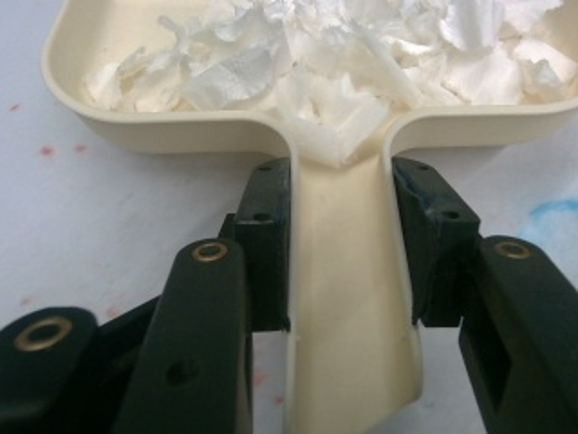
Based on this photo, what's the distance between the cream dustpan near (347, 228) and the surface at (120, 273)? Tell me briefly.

Best guess: 8 cm.

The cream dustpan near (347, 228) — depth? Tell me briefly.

About 10 cm from the camera.

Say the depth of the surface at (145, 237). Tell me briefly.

Around 14 cm.

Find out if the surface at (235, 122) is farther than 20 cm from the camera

no

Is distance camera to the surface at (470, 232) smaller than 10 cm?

yes

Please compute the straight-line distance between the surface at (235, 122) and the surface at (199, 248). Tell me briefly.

Close to 4 cm.

